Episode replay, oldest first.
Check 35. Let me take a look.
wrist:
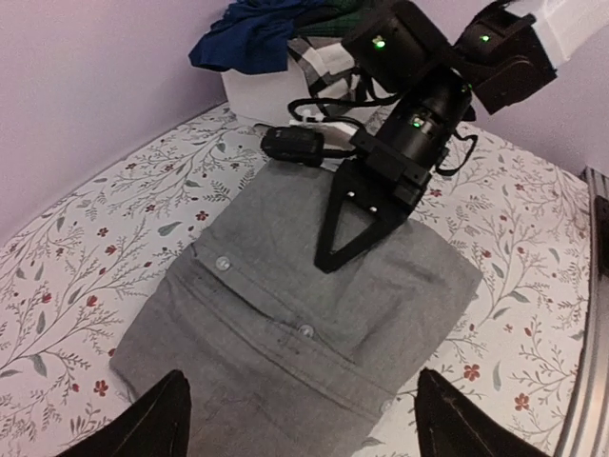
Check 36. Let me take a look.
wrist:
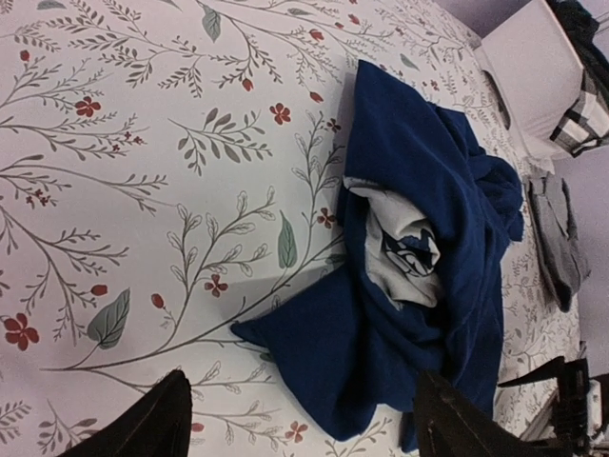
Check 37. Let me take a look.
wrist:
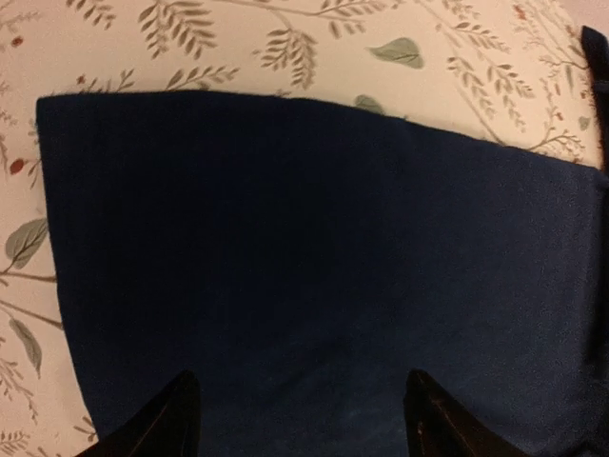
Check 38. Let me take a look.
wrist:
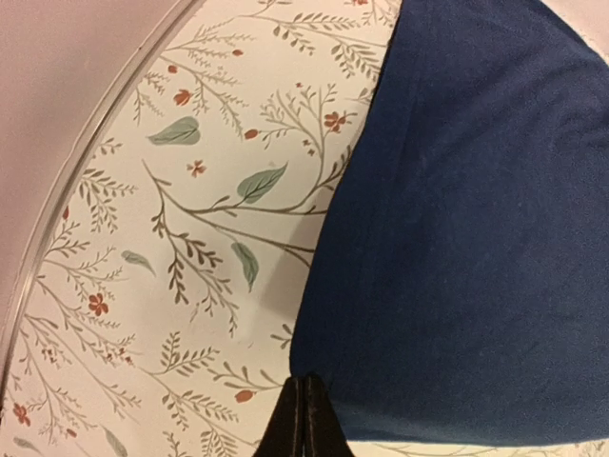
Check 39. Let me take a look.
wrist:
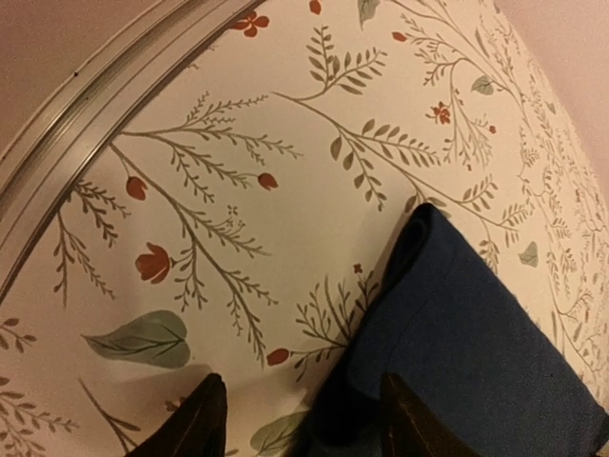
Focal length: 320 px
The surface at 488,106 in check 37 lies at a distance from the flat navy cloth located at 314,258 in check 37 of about 0.13m.
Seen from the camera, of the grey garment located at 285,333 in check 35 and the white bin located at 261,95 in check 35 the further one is the white bin.
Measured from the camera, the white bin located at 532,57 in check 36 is 0.37m away.
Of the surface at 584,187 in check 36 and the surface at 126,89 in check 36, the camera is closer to the surface at 126,89 in check 36.
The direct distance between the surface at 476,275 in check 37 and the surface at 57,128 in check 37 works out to 0.21m.
